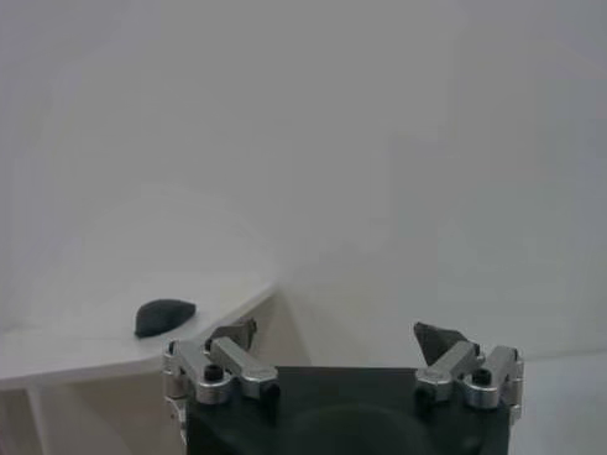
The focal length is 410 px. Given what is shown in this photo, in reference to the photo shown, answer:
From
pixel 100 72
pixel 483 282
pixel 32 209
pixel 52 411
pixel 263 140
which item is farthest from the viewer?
pixel 52 411

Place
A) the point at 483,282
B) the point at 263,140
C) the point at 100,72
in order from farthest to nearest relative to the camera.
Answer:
the point at 100,72
the point at 263,140
the point at 483,282

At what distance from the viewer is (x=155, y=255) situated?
0.817 m

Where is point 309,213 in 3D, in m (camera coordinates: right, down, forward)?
(0.012, -0.025, 0.720)

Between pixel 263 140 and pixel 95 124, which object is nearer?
pixel 263 140

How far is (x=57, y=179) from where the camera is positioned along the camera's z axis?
0.842 meters

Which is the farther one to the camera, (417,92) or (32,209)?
(32,209)

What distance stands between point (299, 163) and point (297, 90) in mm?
122

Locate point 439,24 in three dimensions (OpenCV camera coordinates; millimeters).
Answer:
(211, -314, 618)

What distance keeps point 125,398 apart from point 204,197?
19.48 inches

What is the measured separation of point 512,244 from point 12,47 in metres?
0.993

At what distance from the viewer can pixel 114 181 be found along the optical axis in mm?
812

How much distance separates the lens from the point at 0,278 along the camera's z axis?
0.917 meters

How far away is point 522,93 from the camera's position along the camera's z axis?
1.981 ft

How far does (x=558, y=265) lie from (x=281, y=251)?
0.461m

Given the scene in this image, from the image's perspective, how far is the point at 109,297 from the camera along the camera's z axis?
2.823ft

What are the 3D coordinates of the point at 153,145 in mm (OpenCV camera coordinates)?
(-281, -155, 777)

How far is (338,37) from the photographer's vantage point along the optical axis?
660 millimetres

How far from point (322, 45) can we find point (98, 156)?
48.2 cm

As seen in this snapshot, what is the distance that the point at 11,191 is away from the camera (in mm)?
873

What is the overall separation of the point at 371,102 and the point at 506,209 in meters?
0.278

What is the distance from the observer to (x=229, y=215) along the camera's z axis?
76.1 centimetres

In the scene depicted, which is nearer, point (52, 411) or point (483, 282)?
point (483, 282)
